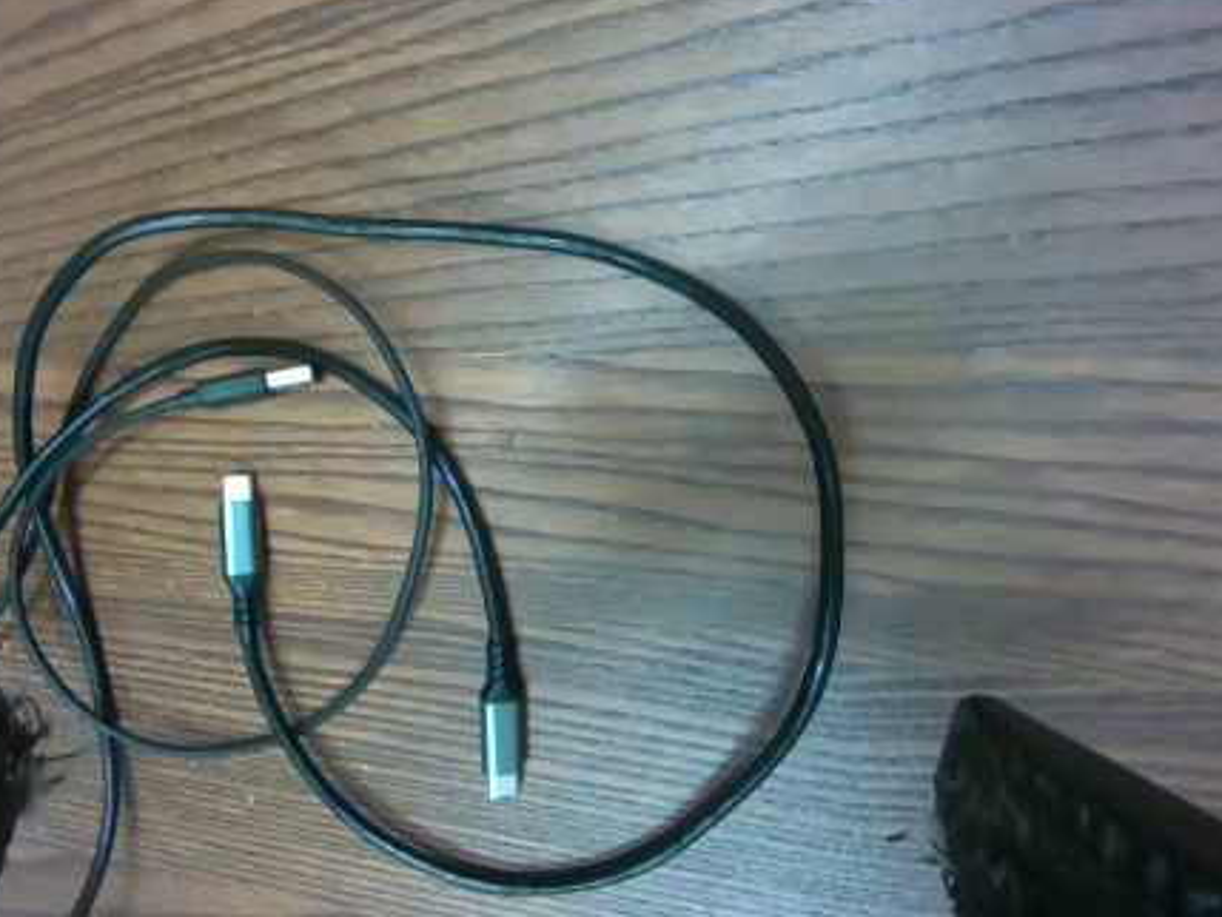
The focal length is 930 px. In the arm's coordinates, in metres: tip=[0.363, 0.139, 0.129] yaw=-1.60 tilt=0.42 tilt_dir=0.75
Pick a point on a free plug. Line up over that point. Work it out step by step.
Free plug: at (237, 525)
Going straight down, the gripper lands at: (668, 474)
Gap right in the picture ~ -0.118 m
Gap up in the picture ~ -0.022 m
Picture right, in the arm's axes = (cos(yaw), sin(yaw)) = (cos(-1.60), sin(-1.60)) = (-0.029, -1.000)
Picture up, in the arm's axes = (-sin(yaw), cos(yaw)) = (1.000, -0.029)
Move = gap right * picture right + gap up * picture up = -0.118 * (-0.029, -1.000) + (-0.022) * (1.000, -0.029) = (-0.019, 0.119) m
Target = tip + move = (0.363, 0.139) + (-0.019, 0.119) = (0.344, 0.258) m
Distance to move = sqrt((-0.019)**2 + 0.119**2) = 0.121 m
Already lined up (within 0.02 m)? 0.121 >= 0.02, so no
